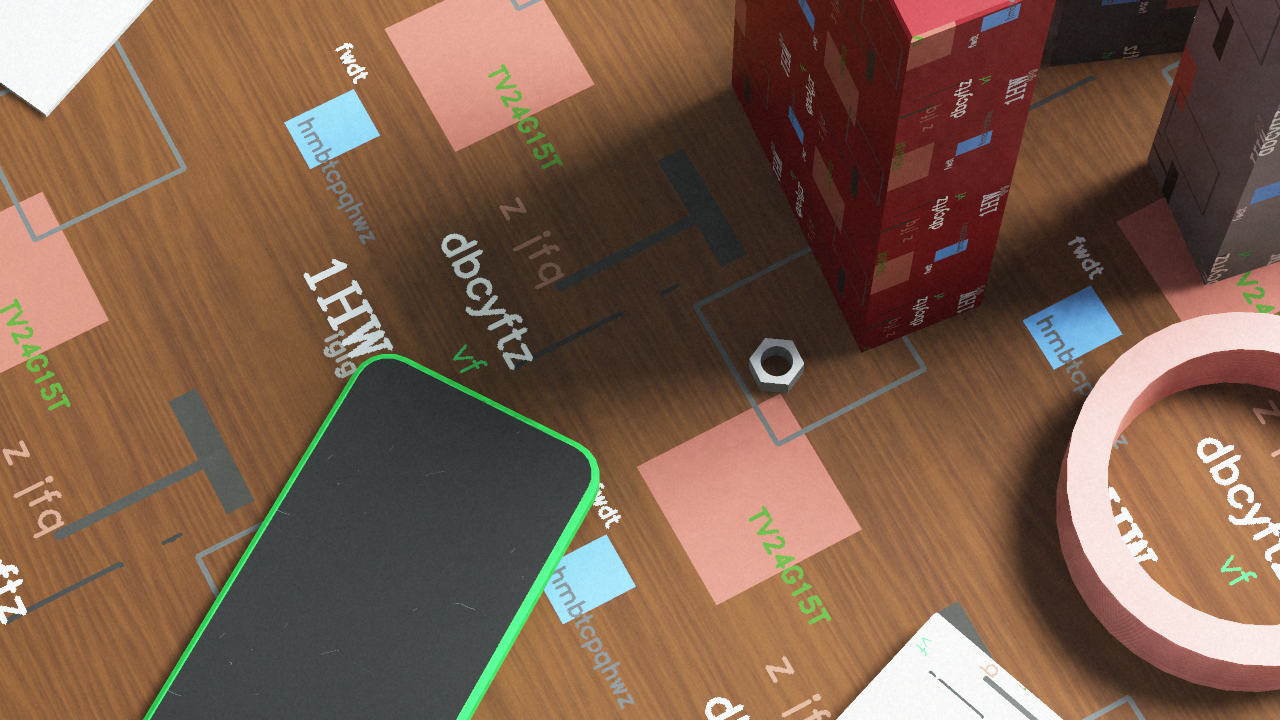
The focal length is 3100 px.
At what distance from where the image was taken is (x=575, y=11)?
88.3 cm

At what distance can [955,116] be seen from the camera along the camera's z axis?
2.370ft

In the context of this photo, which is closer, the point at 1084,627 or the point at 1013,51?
the point at 1013,51

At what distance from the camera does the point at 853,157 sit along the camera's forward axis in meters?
0.766

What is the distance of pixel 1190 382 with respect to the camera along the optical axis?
834mm

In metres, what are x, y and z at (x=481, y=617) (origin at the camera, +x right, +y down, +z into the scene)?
(-0.041, 0.067, 0.807)

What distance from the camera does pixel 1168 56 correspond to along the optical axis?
876 millimetres

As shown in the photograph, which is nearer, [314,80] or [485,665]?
[485,665]

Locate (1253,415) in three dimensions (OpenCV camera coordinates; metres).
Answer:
(0.165, 0.015, 0.835)

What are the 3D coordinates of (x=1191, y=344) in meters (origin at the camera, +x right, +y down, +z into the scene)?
(0.145, -0.004, 0.817)

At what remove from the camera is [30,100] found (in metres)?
0.871

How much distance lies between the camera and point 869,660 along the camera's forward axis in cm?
81.0

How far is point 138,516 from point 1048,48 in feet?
0.931

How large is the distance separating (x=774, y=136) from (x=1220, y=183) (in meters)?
0.121

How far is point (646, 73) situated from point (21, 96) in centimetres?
17.6

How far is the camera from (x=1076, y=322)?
846 mm

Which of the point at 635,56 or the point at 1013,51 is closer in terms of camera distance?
the point at 1013,51

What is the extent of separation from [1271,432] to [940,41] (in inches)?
8.06

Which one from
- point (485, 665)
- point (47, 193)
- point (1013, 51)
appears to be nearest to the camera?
point (1013, 51)

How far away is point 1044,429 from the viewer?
2.737 ft

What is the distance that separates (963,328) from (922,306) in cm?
2.2

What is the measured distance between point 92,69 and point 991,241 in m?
0.261

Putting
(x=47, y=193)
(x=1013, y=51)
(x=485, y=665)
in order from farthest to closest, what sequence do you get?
(x=47, y=193) → (x=485, y=665) → (x=1013, y=51)
